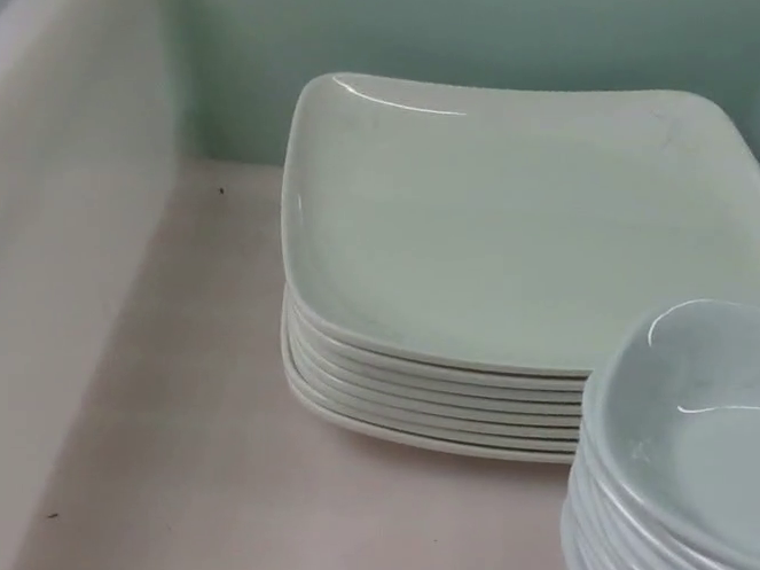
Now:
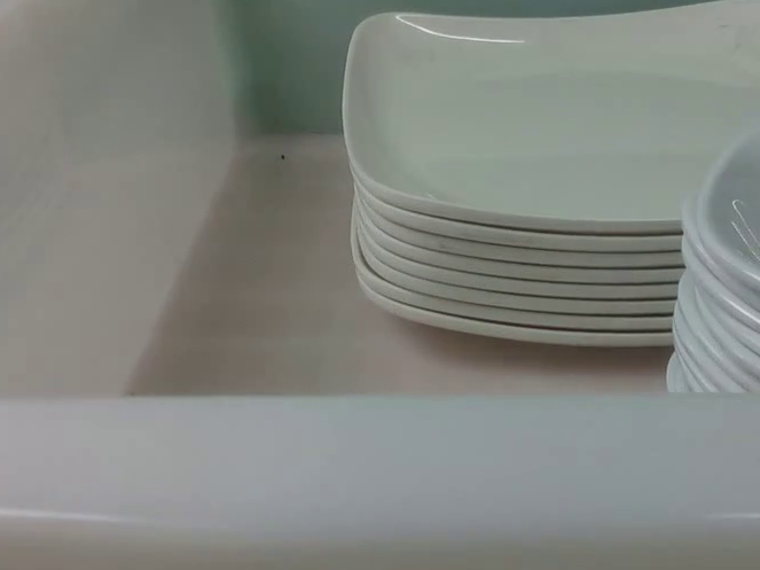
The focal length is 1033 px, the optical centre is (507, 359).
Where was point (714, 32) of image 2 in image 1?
[649, 122]
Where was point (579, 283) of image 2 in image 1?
[493, 411]
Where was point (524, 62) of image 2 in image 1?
[465, 135]
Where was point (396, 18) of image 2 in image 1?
[343, 85]
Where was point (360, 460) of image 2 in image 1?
out of view
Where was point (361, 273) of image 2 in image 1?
[289, 371]
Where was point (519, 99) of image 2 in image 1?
[457, 175]
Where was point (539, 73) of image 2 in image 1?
[478, 147]
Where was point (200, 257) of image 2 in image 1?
[134, 314]
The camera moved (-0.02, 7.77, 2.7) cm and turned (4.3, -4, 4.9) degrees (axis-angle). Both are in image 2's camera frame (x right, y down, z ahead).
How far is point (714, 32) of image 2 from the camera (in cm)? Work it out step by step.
Match in image 1: (649, 122)
Lens distortion: small
Corrected for the turn = (649, 122) rotated by (-4.3, 4, -4.9) degrees = (703, 186)
Shift in y = 186 - 32 = 154 px
Pixels from centre = 186 - 359 = -173 px
Depth = (focal length * move down - pixels from centre * move ahead) / shift = (1033 * 7.77 - (-173) * 2.7) / 154 = (8026.41 - (-467.1)) / 154 = 8493.51 / 154 = 55.2 cm
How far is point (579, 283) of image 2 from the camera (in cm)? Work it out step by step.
Match in image 1: (493, 411)
Lens distortion: small
Corrected for the turn = (493, 411) rotated by (-4.3, 4, -4.9) degrees = (573, 487)
Shift in y = 487 - 283 = 204 px
Pixels from centre = 487 - 359 = 128 px
Depth = (focal length * move down - pixels from centre * move ahead) / shift = (1033 * 7.77 - 128 * 2.7) / 204 = (8026.41 - 345.6) / 204 = 7680.81 / 204 = 37.7 cm
